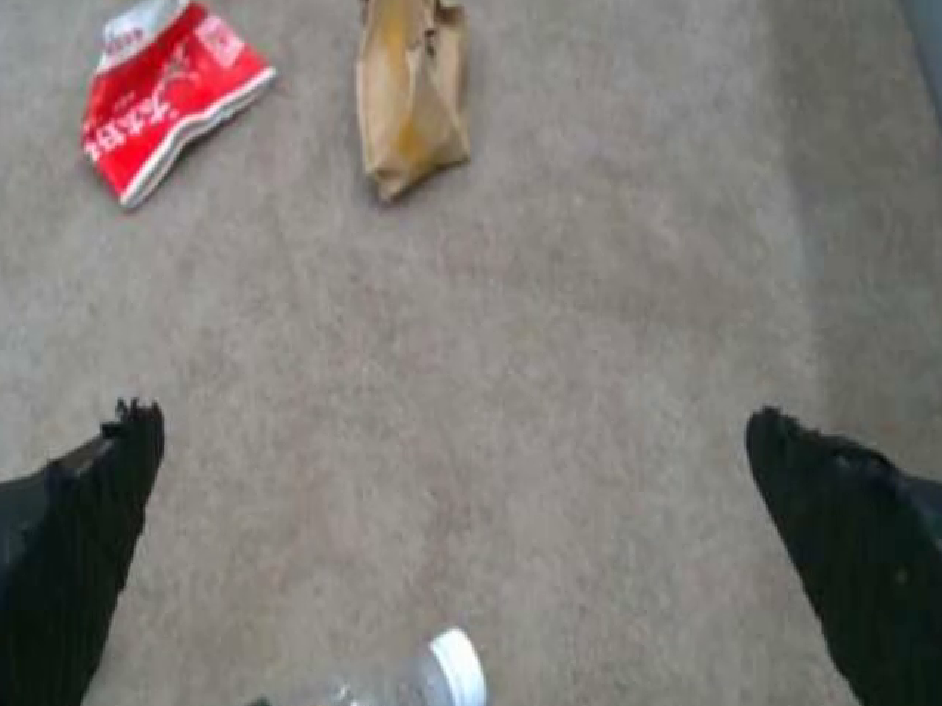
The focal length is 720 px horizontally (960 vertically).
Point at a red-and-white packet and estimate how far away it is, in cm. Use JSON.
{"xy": [167, 90], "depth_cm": 57.7}
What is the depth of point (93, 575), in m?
0.098
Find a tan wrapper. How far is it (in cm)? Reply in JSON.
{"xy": [409, 77], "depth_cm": 51.4}
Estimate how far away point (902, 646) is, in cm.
9.1
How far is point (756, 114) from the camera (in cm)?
58.0
